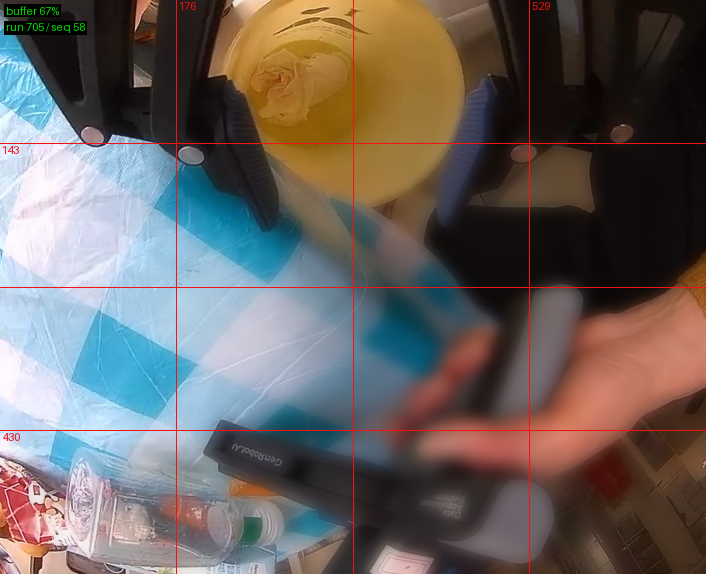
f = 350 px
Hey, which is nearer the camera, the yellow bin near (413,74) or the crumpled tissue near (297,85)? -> The yellow bin
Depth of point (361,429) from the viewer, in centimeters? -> 20.9 centimetres
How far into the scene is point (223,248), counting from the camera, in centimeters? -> 12.4 centimetres
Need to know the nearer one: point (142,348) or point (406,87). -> Point (142,348)
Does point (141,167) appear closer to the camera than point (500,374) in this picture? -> Yes
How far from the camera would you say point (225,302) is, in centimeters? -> 13.6 centimetres
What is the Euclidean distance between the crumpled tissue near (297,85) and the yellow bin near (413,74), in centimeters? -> 18.1 centimetres
